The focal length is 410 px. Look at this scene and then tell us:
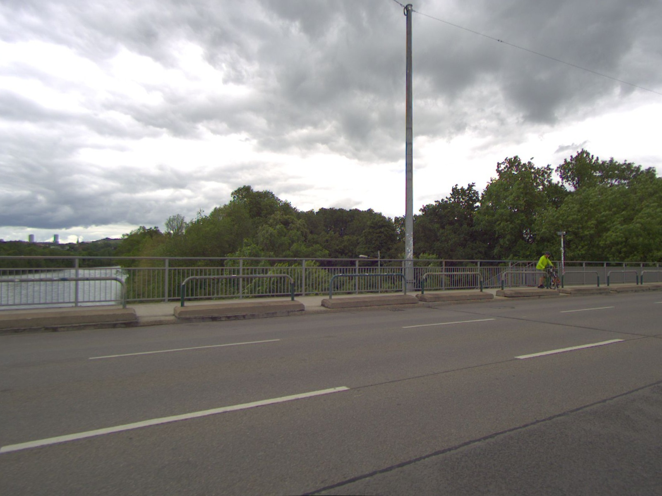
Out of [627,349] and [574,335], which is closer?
[627,349]

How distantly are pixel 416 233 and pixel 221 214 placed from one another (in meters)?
30.3

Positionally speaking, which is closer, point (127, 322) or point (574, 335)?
point (574, 335)

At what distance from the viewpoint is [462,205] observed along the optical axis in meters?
52.7

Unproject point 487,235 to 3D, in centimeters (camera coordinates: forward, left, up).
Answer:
(5378, -2070, 156)

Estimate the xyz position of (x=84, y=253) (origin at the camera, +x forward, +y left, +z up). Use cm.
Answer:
(1102, 665, -16)

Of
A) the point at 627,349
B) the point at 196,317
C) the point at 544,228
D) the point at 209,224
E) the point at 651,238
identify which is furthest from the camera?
the point at 209,224

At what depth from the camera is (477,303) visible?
12854 millimetres

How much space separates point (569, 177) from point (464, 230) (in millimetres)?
15472

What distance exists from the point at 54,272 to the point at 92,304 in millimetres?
1333

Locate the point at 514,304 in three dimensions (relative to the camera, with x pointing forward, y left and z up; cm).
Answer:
(1242, -561, -168)

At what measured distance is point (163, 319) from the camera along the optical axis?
9256 millimetres

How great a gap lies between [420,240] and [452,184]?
952 cm

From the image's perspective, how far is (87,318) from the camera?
8626 mm

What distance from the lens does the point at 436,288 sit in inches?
660

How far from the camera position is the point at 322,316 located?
997cm

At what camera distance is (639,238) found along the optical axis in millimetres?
31633

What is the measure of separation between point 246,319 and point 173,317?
1.69m

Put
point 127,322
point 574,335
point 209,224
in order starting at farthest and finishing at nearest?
point 209,224
point 127,322
point 574,335

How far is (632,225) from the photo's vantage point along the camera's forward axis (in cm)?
3098

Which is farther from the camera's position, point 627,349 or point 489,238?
point 489,238

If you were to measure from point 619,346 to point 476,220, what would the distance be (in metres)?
41.7

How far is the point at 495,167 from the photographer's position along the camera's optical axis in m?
49.9
